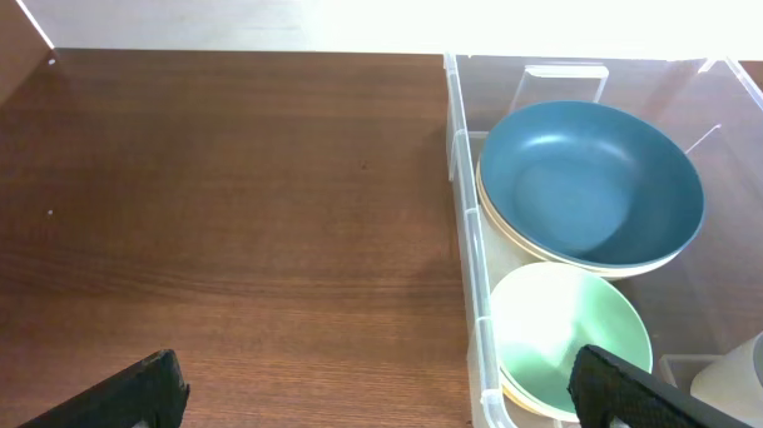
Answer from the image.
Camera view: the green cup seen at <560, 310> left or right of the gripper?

right

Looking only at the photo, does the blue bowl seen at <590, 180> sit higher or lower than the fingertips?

higher

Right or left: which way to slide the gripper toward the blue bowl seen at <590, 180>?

right

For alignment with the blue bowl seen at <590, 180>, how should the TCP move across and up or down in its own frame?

22.6 centimetres to the right; 7.7 centimetres down

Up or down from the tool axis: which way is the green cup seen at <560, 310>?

down

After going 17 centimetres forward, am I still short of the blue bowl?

yes

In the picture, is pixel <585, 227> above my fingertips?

yes

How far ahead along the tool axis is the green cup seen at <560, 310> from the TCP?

22.1 centimetres

